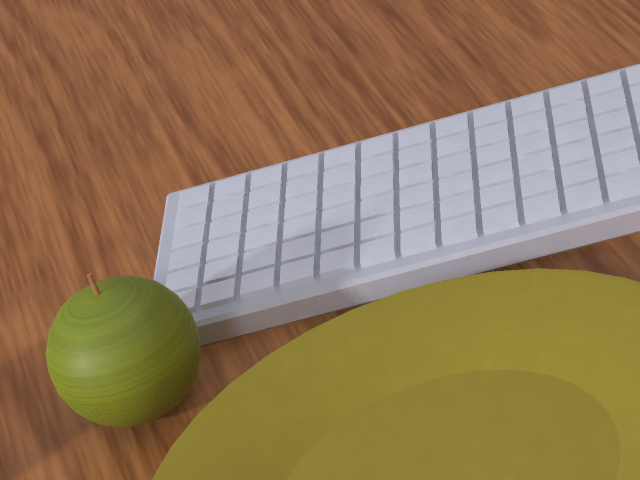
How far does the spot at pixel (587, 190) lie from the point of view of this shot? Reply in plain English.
The camera sees the spot at pixel (587, 190) at a depth of 93.6 centimeters.
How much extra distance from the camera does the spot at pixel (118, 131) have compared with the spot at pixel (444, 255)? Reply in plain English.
The spot at pixel (118, 131) is farther from the camera than the spot at pixel (444, 255) by 24.5 centimeters.
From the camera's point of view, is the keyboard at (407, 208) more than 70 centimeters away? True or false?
true
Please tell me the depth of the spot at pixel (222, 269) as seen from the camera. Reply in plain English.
From the viewpoint of this photo, the spot at pixel (222, 269) is 98.0 centimeters away.
